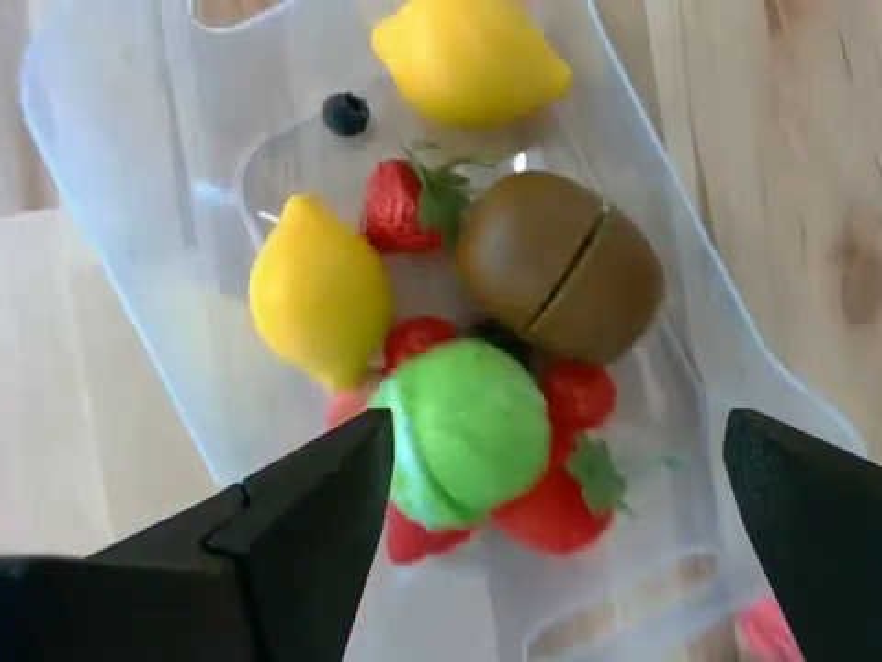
Estimate the camera's range to the small dark berry at pixel (344, 109).
(A) 6 cm (B) 3 cm (C) 20 cm (D) 11 cm
Answer:
C
How far should you strafe to line up with the small dark berry at pixel (344, 109)?
(A) 7 cm right (B) 7 cm left
Answer:
B
Left of the end effector or right of it, where's the red strawberry at pixel (418, 333)?
(A) left (B) right
Answer:
A
Compute the distance from the fingertips to the brown fruit at pixel (557, 260).
(A) 7 cm (B) 31 cm (C) 14 cm (D) 3 cm
Answer:
A
Estimate the distance from the camera to the red strawberry at pixel (418, 333).
(A) 37 cm (B) 19 cm (C) 10 cm (D) 5 cm
Answer:
B
